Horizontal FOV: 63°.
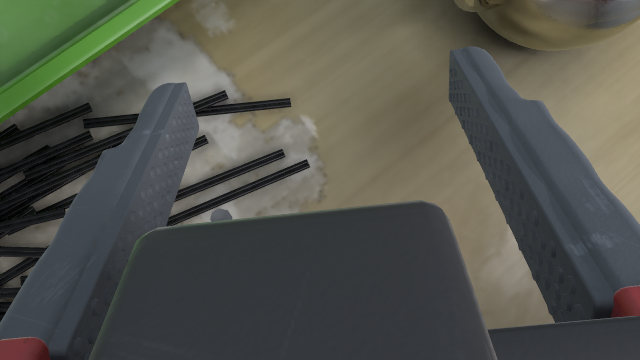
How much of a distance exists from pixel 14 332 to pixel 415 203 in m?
0.072

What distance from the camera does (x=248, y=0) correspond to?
0.343 m

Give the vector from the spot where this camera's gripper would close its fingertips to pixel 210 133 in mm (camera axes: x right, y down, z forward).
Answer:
(-69, -1, 167)

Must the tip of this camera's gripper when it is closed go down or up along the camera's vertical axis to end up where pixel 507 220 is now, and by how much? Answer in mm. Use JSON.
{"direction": "down", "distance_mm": 37}

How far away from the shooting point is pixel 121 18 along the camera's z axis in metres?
0.280

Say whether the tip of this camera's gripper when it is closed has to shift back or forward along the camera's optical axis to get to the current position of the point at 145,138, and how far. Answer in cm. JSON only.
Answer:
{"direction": "back", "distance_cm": 3.2}

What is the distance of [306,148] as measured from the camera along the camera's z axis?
345mm

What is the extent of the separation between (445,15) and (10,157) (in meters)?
0.295

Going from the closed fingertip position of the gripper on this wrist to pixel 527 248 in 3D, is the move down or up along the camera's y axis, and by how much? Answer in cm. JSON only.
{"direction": "down", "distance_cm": 4.2}

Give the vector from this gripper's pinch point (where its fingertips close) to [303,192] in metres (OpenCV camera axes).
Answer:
(-0.011, 0.037, 0.176)

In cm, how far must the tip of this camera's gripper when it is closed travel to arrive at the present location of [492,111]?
5.9

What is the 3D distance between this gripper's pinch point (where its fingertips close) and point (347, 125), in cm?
18.6

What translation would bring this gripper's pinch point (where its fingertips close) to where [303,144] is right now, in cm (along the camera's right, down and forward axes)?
(-1.1, 0.5, 17.8)

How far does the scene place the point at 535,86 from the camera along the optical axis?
379mm

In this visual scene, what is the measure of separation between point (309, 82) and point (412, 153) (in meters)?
0.085

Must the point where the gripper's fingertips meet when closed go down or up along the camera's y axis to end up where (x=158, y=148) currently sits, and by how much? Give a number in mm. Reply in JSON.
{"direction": "down", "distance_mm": 20}

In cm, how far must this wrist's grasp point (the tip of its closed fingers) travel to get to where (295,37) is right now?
19.3

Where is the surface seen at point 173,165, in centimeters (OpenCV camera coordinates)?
(-3.9, -0.4, 14.1)

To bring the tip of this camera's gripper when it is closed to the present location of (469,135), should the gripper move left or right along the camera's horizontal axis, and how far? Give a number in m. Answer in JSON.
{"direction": "right", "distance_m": 0.041}

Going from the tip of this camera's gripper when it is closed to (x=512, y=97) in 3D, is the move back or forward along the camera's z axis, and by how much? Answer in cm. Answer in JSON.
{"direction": "back", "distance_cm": 3.7}
